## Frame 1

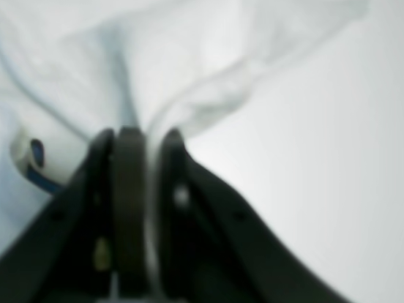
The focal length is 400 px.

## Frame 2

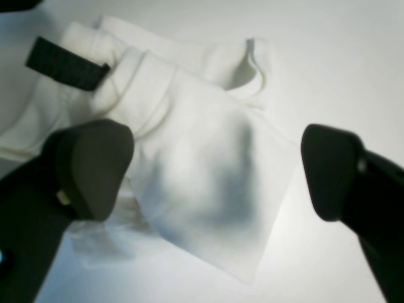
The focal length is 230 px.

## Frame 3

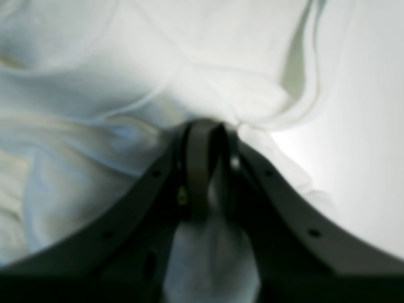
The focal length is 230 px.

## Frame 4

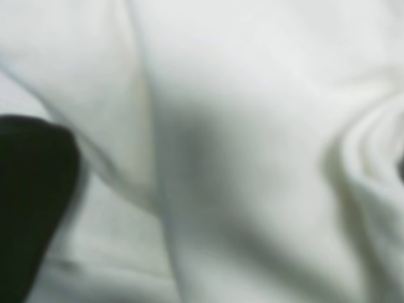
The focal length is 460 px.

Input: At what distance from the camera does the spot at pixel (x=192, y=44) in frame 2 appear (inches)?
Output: Around 9.3 in.
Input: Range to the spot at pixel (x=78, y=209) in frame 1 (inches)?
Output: Around 3.3 in.
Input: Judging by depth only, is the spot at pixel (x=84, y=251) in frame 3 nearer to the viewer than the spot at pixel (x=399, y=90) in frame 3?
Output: Yep.
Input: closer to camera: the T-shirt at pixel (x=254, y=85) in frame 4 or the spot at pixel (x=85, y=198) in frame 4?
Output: The T-shirt at pixel (x=254, y=85) in frame 4.
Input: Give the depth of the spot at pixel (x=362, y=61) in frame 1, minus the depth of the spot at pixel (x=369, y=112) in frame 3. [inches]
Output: 3.3 in.
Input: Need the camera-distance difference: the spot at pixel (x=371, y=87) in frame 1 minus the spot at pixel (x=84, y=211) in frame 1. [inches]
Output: Around 5.2 in.
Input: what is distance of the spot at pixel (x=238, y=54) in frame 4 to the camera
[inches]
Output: Around 5.8 in.
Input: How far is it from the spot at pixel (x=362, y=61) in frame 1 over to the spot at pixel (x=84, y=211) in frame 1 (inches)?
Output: Around 7.0 in.
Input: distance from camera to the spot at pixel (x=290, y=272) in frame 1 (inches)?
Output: Around 2.7 in.
